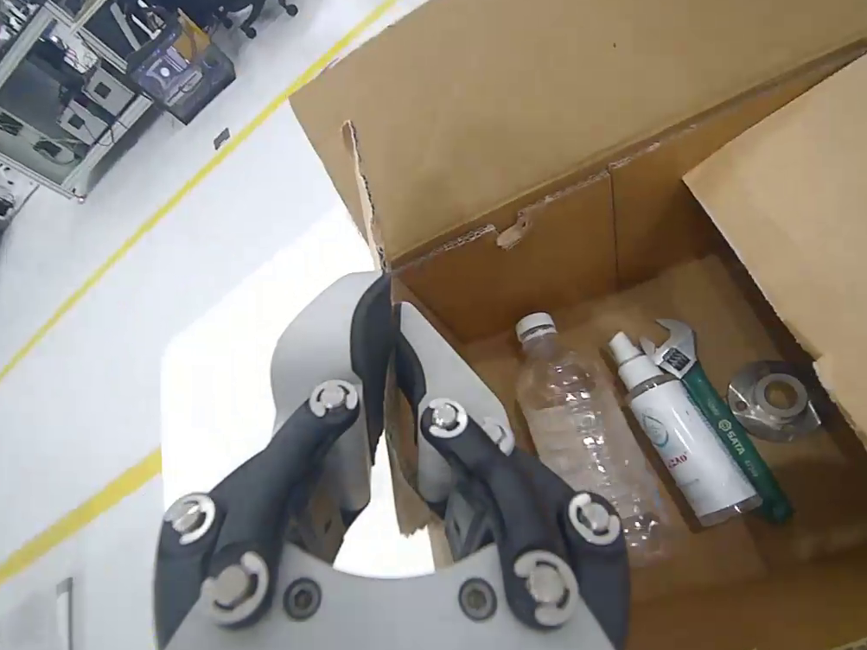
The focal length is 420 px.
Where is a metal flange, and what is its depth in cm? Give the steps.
Pixel: (774, 398)
Edge pixels: (734, 414), (809, 388)
Apparent size = √((809 − 734)² + (414 − 388)²) = 79 px
True size ≈ 4.6 cm
Depth = focal length × true size / apparent size = 420 × 4.6 / 79 = 24.5 cm
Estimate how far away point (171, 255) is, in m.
2.048
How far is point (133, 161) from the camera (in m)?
2.794
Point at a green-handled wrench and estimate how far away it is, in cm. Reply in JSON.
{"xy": [723, 424], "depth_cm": 25.4}
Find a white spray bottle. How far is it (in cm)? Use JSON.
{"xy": [678, 443], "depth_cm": 25.3}
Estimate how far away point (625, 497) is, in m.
0.271
